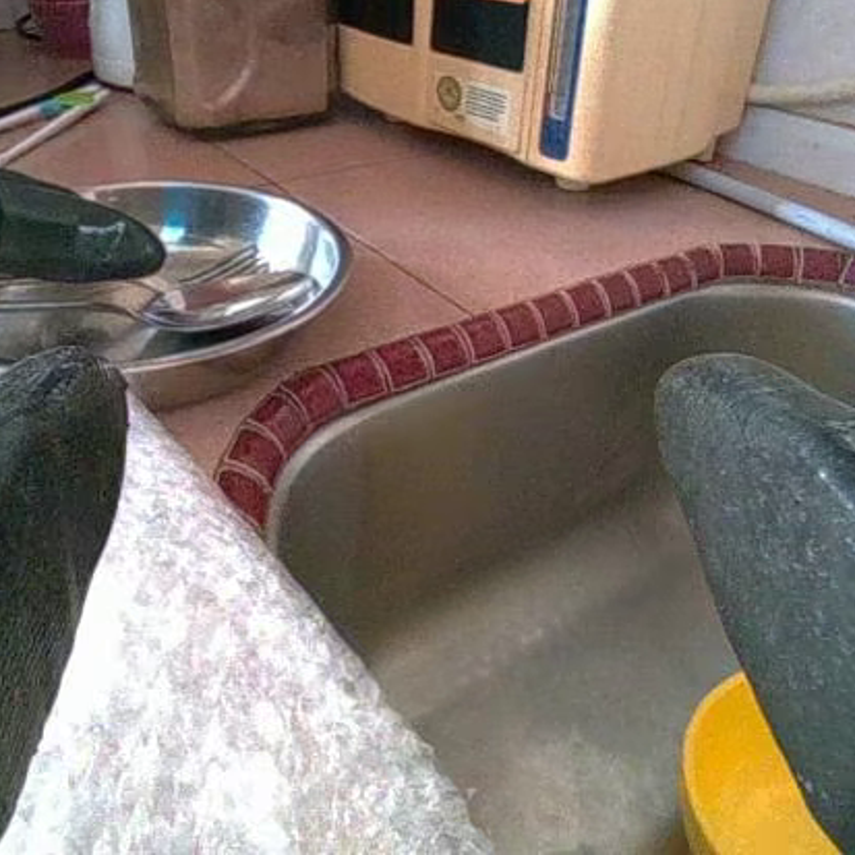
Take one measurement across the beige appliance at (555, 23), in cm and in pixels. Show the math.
Physical size: about 23.9 cm
Edge pixels: (342, 23), (762, 23)
Size in the image = 762 - 342 = 420 px
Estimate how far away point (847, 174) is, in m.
0.439
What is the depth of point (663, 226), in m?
0.405
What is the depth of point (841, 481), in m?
0.068
